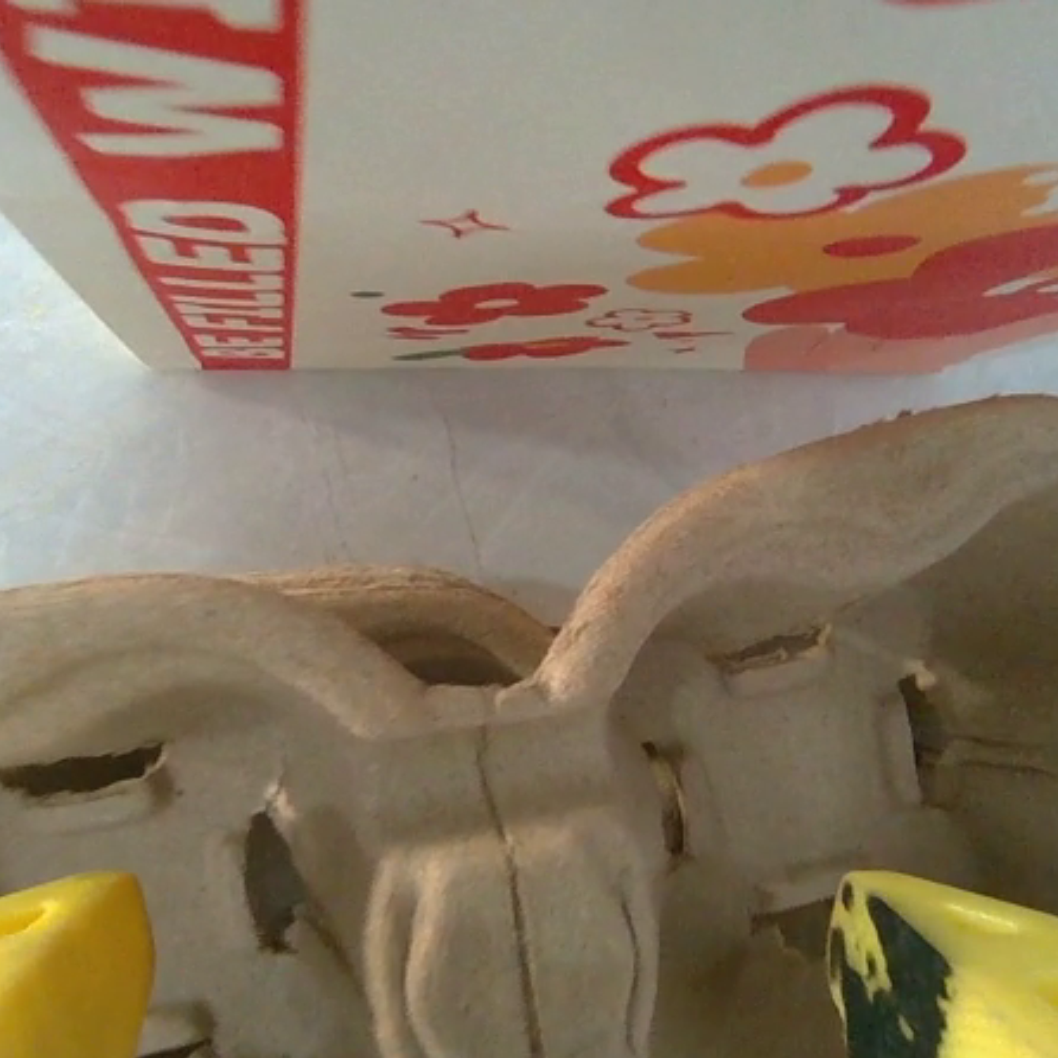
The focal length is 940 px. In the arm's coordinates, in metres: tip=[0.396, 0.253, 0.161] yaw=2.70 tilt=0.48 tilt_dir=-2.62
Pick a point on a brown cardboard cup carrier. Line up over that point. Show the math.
Brown cardboard cup carrier: pixel (513, 878)
Going straight down, the gripper lands at: (462, 880)
Error right in the picture ≈ 0.006 m
Error up in the picture ≈ -0.001 m
Picture right, in the arm's axes = (cos(yaw), sin(yaw)) = (cos(2.70), sin(2.70)) = (-0.904, 0.427)
Picture up, in the arm's axes = (-sin(yaw), cos(yaw)) = (-0.427, -0.904)
Move = error right · picture right + error up · picture up = 0.006 · (-0.904, 0.427) + (-0.001) · (-0.427, -0.904) = (-0.005, 0.003) m
Target = tip + move = (0.396, 0.253) + (-0.005, 0.003) = (0.391, 0.256) m
Length of the move = √((-0.005)² + 0.003²) = 0.006 m
Already lined up (within 0.02 m)? 0.006 < 0.02, so yes
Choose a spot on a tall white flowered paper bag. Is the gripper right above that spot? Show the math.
Tall white flowered paper bag: pixel (679, 167)
Going straight down, the gripper lands at: (462, 880)
Error right in the picture ≈ 0.018 m
Error up in the picture ≈ 0.074 m
Picture right, in the arm's axes = (cos(yaw), sin(yaw)) = (cos(2.70), sin(2.70)) = (-0.904, 0.427)
Picture up, in the arm's axes = (-sin(yaw), cos(yaw)) = (-0.427, -0.904)
Move = error right · picture right + error up · picture up = 0.018 · (-0.904, 0.427) + 0.074 · (-0.427, -0.904) = (-0.048, -0.059) m
Target = tip + move = (0.396, 0.253) + (-0.048, -0.059) = (0.348, 0.194) m
Length of the move = √((-0.048)² + (-0.059)²) = 0.076 m
Lined up (within 0.02 m)? 0.076 ≥ 0.02, so no
